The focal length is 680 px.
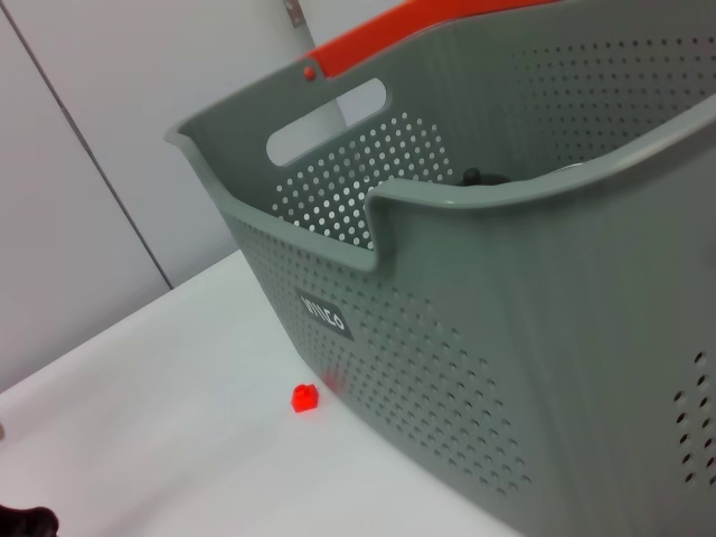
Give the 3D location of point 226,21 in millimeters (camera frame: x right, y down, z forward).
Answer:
(-143, -259, 704)

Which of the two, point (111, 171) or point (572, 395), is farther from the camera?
point (111, 171)

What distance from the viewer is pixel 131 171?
0.693 meters

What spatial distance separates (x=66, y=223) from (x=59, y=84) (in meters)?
0.132

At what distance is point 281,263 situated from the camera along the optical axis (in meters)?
0.360

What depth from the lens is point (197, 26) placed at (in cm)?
69.2

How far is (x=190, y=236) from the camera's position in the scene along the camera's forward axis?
2.421ft

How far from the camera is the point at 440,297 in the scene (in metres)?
0.231

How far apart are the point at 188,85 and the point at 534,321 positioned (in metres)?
0.585

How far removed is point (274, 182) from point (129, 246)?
284 mm

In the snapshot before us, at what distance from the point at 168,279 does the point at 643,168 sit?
62.9cm

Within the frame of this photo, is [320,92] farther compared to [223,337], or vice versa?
[223,337]

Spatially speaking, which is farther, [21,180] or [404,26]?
[21,180]

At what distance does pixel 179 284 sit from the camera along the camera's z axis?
742 mm

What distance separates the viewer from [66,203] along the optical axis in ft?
2.195

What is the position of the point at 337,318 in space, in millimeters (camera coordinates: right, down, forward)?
(-13, 22, 327)

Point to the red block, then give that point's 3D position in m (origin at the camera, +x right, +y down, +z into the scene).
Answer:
(303,398), at (-0.040, 0.084, 0.448)

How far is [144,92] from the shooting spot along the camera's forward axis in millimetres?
681
